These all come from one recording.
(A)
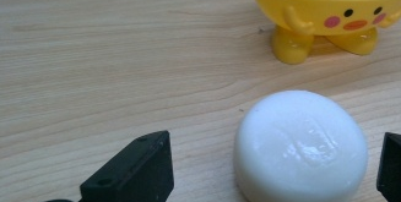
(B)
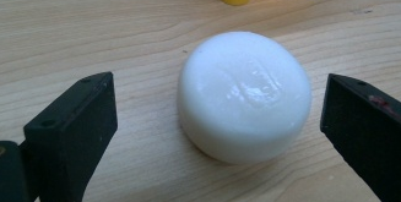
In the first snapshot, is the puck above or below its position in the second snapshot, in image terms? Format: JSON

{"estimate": "below"}

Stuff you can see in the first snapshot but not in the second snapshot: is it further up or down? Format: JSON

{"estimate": "up"}

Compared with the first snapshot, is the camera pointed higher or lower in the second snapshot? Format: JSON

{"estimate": "lower"}

